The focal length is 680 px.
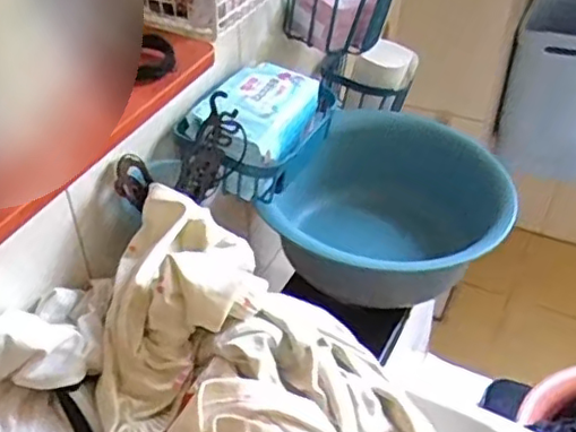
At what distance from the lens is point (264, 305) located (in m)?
0.553

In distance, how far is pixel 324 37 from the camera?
85.8 centimetres

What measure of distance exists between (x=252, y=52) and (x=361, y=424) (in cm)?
45.9

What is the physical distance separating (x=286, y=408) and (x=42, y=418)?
0.190 metres

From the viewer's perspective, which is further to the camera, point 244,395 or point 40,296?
point 40,296

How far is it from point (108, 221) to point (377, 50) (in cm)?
53.6

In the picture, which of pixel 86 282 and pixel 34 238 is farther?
pixel 86 282

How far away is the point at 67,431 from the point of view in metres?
0.516

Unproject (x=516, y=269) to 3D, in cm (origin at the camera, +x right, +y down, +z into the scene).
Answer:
(61.2, 14.5, 186.3)

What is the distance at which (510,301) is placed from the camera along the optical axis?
1828 millimetres

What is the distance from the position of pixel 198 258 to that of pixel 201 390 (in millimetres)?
108

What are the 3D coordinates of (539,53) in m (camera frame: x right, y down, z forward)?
(0.519, -0.336, 1.452)

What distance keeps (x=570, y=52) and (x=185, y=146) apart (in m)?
0.988

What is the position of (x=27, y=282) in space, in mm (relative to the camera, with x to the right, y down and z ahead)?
(-222, 56, 569)

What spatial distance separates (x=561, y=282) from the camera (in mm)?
1895

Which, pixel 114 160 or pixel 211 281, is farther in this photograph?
pixel 114 160

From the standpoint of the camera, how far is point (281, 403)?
49.1 cm

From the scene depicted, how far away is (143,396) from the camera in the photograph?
52.5cm

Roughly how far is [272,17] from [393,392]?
486mm

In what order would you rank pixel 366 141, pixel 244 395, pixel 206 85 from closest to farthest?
1. pixel 244 395
2. pixel 206 85
3. pixel 366 141

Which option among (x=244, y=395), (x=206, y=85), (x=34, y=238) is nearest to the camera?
(x=244, y=395)

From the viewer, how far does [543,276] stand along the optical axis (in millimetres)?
1888

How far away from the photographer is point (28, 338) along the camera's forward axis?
1.682 ft
